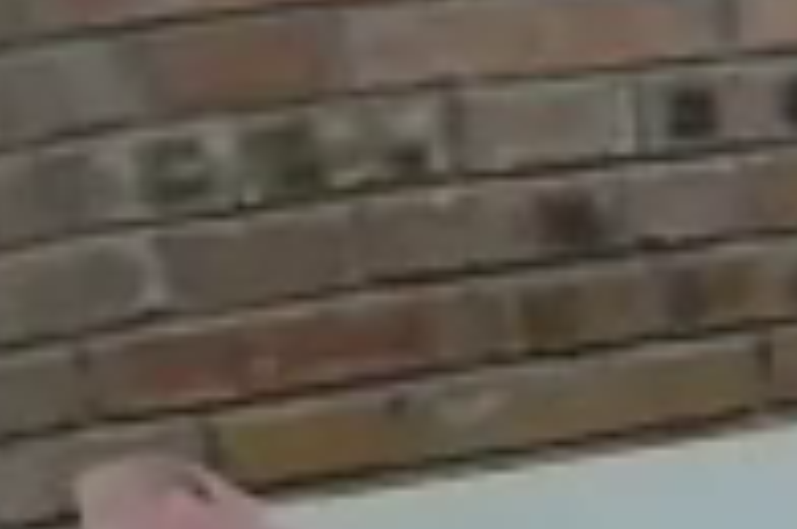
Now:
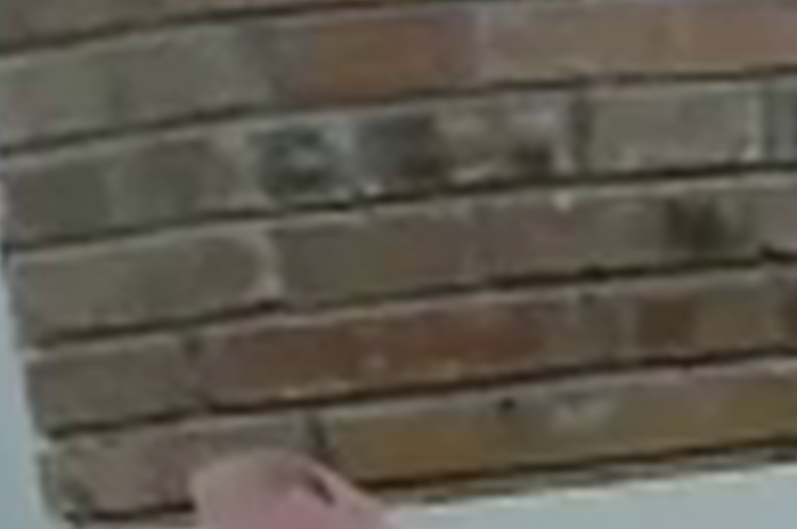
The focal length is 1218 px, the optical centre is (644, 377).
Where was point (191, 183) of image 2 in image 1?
[74, 196]
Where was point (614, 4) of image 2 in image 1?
[482, 5]
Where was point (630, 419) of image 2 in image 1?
[517, 410]
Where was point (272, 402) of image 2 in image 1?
[164, 410]
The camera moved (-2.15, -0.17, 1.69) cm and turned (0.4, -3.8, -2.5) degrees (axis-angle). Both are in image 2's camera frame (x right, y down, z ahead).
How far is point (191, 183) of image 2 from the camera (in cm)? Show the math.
In image 1: (74, 196)
Lens distortion: too large to triangulate
Depth by eye ≈ 69.5 cm
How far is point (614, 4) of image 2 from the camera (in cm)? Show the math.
In image 1: (482, 5)
Lens distortion: too large to triangulate
Depth by eye ≈ 71.1 cm
